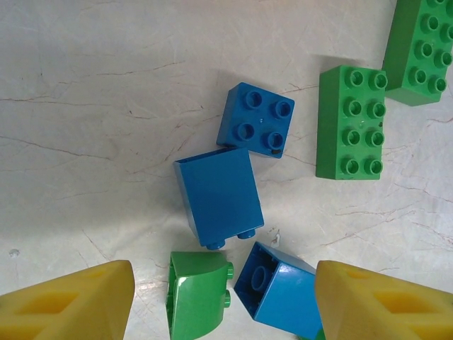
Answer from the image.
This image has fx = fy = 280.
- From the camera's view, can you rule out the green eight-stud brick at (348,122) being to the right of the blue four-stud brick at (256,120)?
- no
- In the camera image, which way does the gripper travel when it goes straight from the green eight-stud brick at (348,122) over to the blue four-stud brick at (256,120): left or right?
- left
